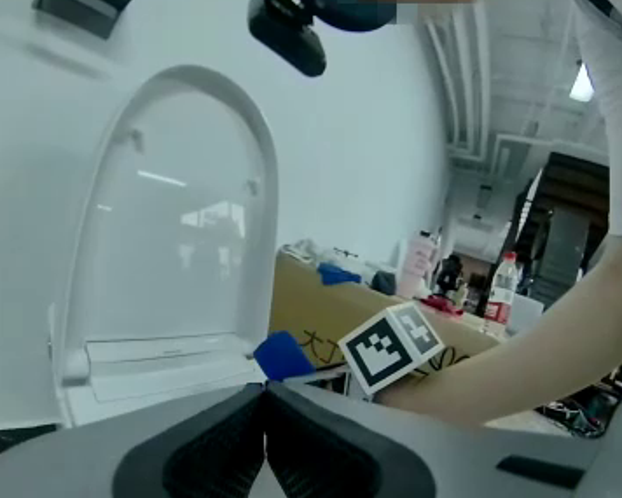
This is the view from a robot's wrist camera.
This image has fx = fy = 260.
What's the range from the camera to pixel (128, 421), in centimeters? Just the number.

6.2

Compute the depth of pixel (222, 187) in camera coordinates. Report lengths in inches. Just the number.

18.9

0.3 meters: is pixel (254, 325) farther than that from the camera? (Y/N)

Y

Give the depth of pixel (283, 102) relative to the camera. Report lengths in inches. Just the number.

31.3

